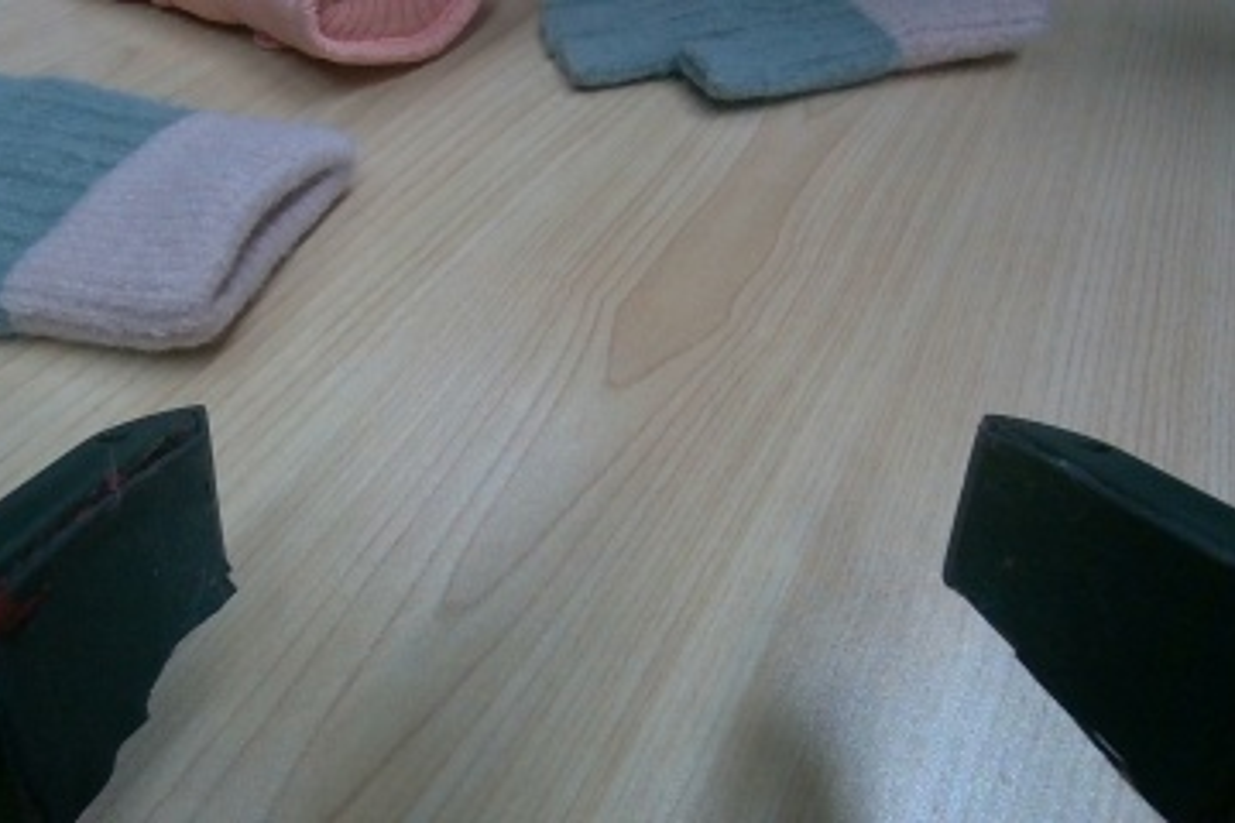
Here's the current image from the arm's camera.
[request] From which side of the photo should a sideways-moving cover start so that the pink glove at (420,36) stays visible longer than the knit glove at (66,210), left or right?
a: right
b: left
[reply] b
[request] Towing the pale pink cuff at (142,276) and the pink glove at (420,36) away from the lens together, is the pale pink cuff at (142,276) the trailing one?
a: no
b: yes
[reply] b
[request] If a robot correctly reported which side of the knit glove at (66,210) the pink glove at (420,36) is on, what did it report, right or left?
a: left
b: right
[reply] b
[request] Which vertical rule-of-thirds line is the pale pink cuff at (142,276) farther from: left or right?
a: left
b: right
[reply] b
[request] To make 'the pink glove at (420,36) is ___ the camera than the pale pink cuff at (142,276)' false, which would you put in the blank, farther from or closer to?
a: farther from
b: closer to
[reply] b
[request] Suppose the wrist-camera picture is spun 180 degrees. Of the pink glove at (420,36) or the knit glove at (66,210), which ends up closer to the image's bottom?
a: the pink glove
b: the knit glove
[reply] a
